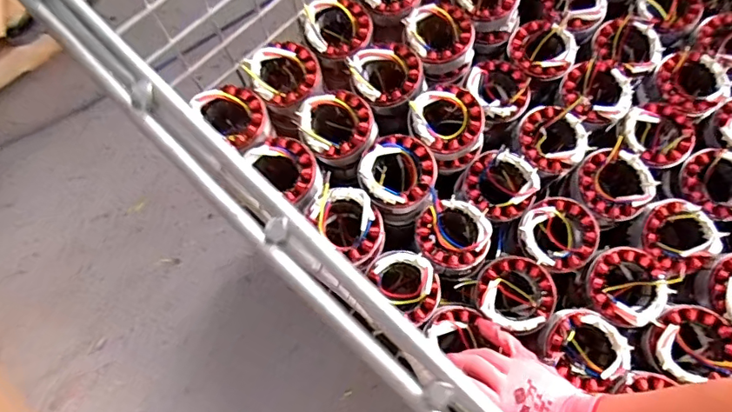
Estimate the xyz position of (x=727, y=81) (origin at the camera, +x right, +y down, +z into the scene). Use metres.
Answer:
(0.454, -0.157, 0.618)

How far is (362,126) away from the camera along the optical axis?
0.572 m

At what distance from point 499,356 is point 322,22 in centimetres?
46.3

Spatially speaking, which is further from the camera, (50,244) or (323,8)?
(50,244)

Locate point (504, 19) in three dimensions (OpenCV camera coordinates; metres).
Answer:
(0.181, -0.244, 0.643)

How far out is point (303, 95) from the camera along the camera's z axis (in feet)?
1.943

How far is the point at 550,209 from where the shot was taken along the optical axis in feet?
1.888

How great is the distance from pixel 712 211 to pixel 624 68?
0.693 feet

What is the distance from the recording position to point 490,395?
0.489m

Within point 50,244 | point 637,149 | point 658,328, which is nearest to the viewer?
point 658,328

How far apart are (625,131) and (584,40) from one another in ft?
0.502

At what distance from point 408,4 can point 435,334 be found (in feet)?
1.346

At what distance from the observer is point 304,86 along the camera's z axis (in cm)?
59.2

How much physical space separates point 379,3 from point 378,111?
0.454ft

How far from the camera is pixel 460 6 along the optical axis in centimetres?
63.8

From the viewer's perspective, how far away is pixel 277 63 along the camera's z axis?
631 millimetres

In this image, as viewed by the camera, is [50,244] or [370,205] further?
[50,244]

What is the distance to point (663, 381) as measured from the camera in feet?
1.696

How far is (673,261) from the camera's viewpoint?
22.40 inches

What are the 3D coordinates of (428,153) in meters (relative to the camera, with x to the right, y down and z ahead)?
(0.071, -0.060, 0.562)

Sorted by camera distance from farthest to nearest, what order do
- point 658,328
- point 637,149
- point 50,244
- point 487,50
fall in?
point 50,244
point 487,50
point 637,149
point 658,328

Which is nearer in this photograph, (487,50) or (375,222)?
(375,222)

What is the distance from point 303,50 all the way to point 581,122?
0.355 meters
